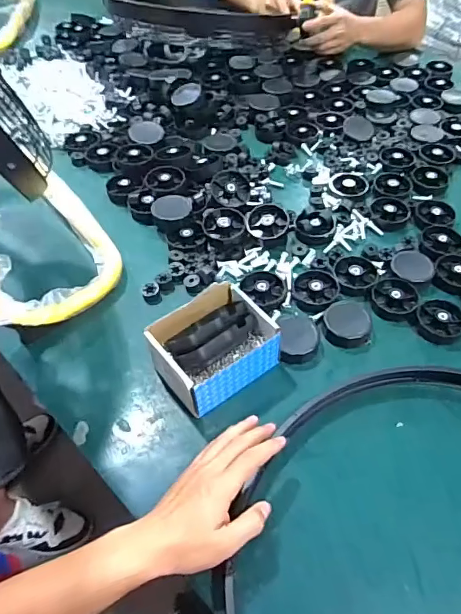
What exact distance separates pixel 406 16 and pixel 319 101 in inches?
15.94

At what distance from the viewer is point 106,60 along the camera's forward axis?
3.711ft

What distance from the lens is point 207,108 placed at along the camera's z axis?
0.97 m

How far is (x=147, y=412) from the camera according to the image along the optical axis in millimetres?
561

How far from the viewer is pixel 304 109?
3.211ft

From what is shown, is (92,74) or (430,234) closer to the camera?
(430,234)

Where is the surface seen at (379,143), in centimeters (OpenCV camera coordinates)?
(29.8, -32.5, 88.6)

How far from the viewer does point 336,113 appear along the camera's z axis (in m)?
0.96

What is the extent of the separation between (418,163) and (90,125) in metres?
0.65

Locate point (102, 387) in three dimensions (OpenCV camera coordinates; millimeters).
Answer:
(-160, 103, 595)

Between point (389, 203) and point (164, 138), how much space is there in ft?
1.47

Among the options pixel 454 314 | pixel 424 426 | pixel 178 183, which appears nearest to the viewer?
pixel 424 426

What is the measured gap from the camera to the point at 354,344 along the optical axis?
0.60 m

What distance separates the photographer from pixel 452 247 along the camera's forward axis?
691 mm

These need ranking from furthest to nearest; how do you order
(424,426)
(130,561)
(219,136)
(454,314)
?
(219,136), (454,314), (424,426), (130,561)

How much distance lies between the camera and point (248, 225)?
726mm

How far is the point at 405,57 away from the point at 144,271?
0.85 m

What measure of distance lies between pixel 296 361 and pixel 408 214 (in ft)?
1.16

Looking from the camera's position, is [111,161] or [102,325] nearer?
[102,325]

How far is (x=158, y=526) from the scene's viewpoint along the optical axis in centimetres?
41.3

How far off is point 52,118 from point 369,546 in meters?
0.95

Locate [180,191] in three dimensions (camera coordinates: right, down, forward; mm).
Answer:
(-84, -203, 814)

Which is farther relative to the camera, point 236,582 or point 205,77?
point 205,77
